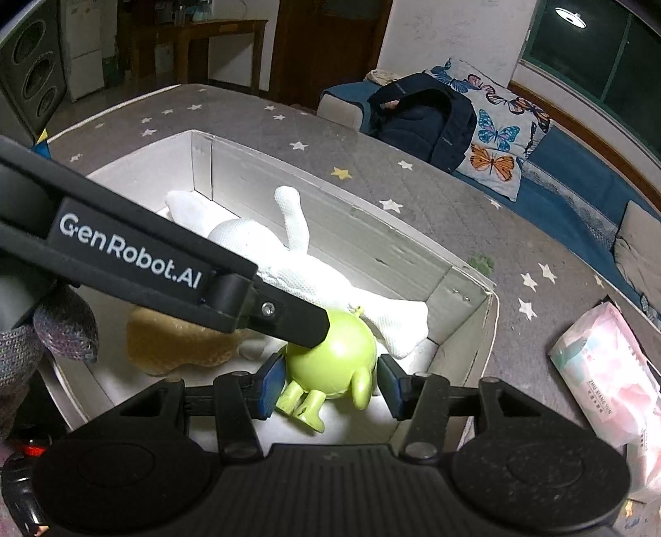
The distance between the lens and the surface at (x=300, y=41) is 176.8 centimetres.
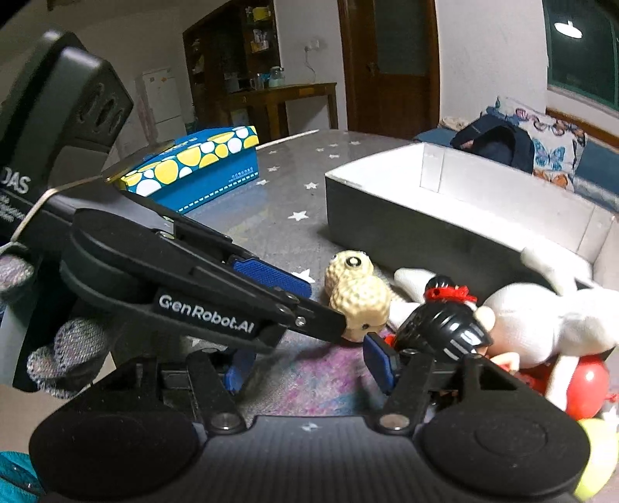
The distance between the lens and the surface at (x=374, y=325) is 17.1 centimetres.
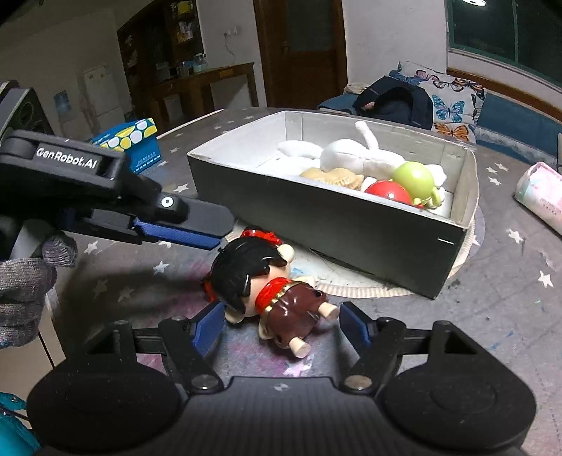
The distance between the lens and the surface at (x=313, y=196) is 19.3 centimetres.
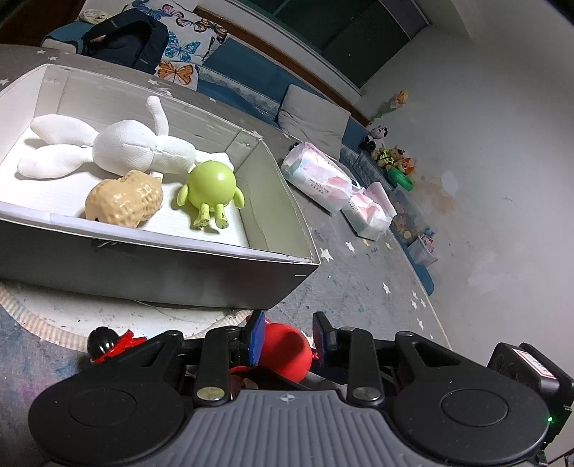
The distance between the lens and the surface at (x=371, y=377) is 6.8 centimetres.
